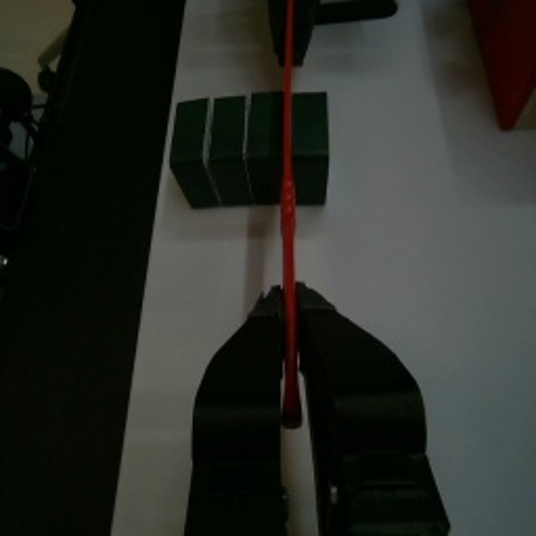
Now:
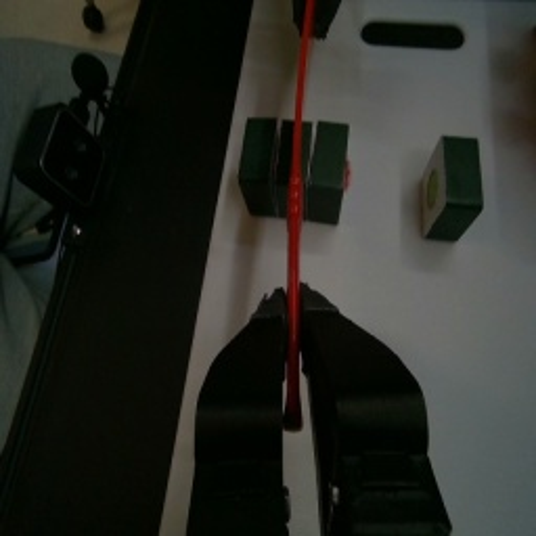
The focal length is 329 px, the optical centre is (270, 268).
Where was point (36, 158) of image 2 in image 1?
out of view
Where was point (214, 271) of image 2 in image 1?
[157, 273]
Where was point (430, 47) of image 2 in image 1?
[364, 18]
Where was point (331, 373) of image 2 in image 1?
on the gripper
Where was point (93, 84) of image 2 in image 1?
[12, 100]
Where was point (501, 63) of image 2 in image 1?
[434, 22]
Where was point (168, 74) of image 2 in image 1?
[101, 86]
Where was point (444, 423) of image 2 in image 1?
hidden
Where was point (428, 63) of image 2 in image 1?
[364, 33]
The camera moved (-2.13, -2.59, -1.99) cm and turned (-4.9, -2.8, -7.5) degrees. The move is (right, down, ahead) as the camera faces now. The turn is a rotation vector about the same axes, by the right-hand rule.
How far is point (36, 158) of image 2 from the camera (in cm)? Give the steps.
Match in image 1: out of view, so can't triangulate
Depth ≈ 20.3 cm
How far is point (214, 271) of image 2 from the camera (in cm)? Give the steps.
Match in image 1: (157, 273)
Lens distortion: small
Without the rotation = (157, 273) rotated by (4.9, 2.8, 7.5) degrees = (176, 231)
Disparity in y = 231 - 271 = -40 px
Pixels from centre = 231 - 268 = -37 px
Depth = (focal length × move down - pixels from centre × move ahead) / disparity = (329 × (-2.59) - (-37) × (-1.99)) / (-40) = (-852.11 - 73.63) / (-40) = -925.74 / (-40) = 23.1 cm
